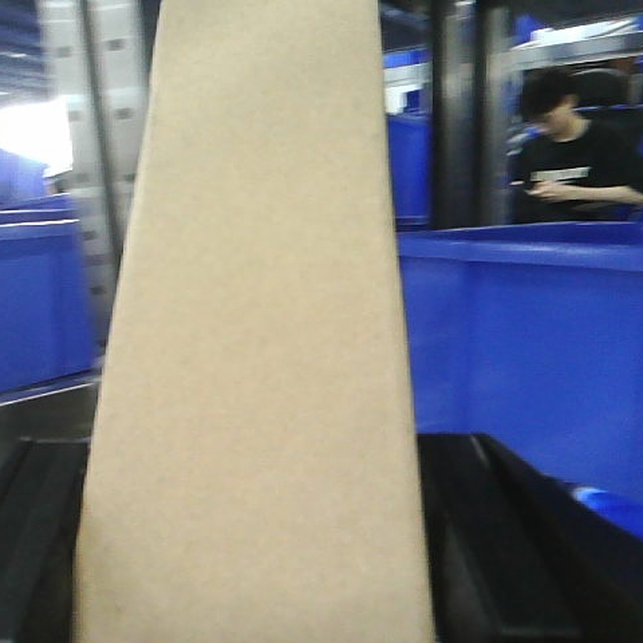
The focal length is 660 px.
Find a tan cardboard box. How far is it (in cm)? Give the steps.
Position in the image: (257, 336)
Edge pixels: (113, 321), (403, 321)
Size in the image = 403 - 113 = 290 px
True size ≈ 4.1 cm
Distance = focal length · true size / size in the image = 660 · 4.1 / 290 = 9.3 cm
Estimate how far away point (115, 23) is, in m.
0.606
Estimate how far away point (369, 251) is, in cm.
9.4
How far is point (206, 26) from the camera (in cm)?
10.9
